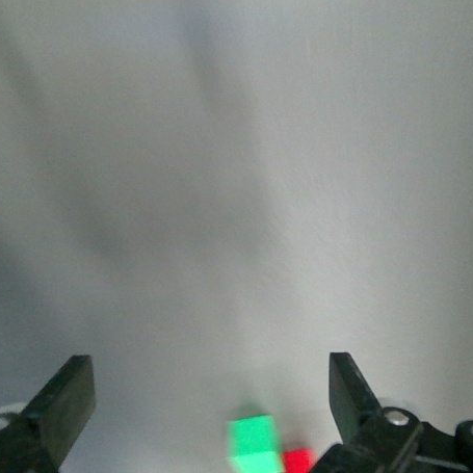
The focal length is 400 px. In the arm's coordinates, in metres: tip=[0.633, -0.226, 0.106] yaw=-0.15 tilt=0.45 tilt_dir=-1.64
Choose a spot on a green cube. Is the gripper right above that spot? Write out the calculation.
Green cube: at (252, 442)
Where the gripper would land: (213, 237)
Offset right in the picture ≈ 0.023 m
Offset up in the picture ≈ -0.199 m
Picture right, in the arm's axes = (cos(yaw), sin(yaw)) = (cos(-0.15), sin(-0.15)) = (0.989, -0.149)
Picture up, in the arm's axes = (-sin(yaw), cos(yaw)) = (0.149, 0.989)
Move = offset right * picture right + offset up * picture up = 0.023 * (0.989, -0.149) + (-0.199) * (0.149, 0.989) = (-0.007, -0.200) m
New position = tip + move = (0.633, -0.226) + (-0.007, -0.200) = (0.626, -0.426) m
Length of the move = sqrt((-0.007)^2 + (-0.200)^2) = 0.200 m
Lined up (within 0.02 m)? 0.200 >= 0.02, so no
